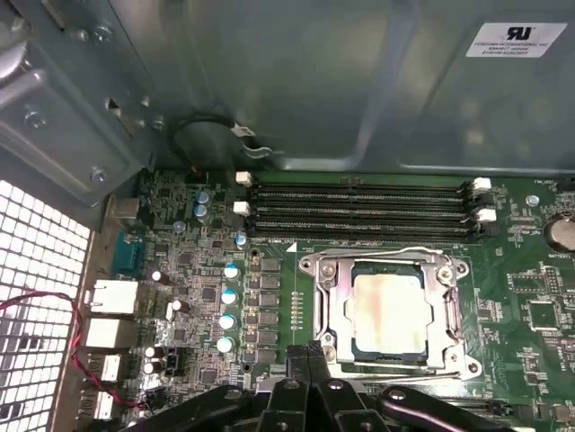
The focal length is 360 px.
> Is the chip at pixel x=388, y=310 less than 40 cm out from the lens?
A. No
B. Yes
B.
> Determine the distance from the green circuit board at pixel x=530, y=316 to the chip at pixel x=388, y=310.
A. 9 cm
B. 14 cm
A.
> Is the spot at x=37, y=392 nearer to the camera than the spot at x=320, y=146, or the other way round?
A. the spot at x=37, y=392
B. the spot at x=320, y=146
A.
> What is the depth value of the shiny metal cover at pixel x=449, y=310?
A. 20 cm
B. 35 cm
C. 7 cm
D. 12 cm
A.
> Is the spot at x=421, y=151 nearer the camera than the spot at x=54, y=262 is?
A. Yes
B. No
B.
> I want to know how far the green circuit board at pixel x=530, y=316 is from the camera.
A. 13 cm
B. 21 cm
B.
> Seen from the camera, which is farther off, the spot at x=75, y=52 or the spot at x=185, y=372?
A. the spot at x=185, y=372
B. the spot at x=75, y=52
A.
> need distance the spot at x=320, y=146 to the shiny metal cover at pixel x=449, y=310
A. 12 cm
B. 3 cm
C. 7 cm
A.
